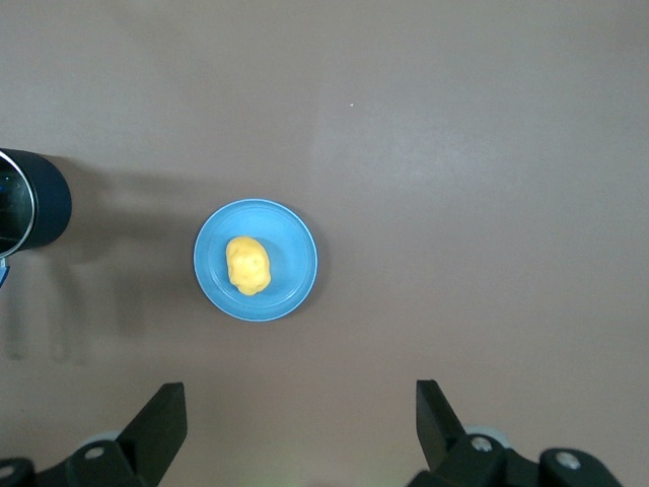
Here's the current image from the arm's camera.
What is the direct line distance between the blue plate at (289, 289) and the spot at (583, 446)? Give it in cm. Number only. It may not be in the frame, in which case answer "unknown". -> 57.8
Give the pixel coordinates of the brown table. It may not be in the frame, in which case answer "unknown". -> (456, 152)
Does the yellow potato at (248, 265) lie beyond 29 centimeters of the camera? It may not be in the frame, in which case answer "unknown". -> yes
